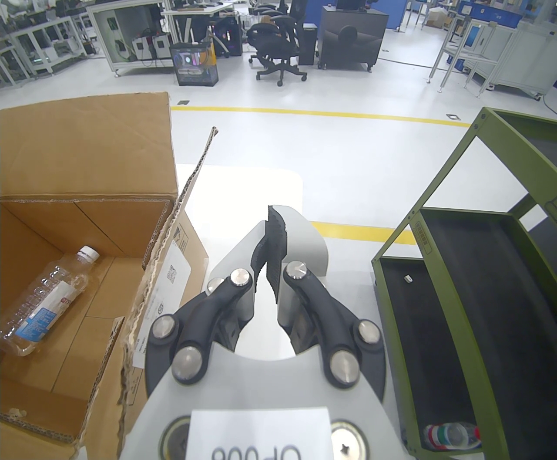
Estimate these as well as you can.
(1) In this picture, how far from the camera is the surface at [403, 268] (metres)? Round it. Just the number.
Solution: 0.88
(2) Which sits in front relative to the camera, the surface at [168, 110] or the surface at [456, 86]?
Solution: surface at [168, 110]
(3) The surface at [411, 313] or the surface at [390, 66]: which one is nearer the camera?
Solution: surface at [411, 313]
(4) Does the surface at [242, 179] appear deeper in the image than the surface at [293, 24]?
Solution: No
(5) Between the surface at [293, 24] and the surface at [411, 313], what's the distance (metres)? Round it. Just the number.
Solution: 2.95
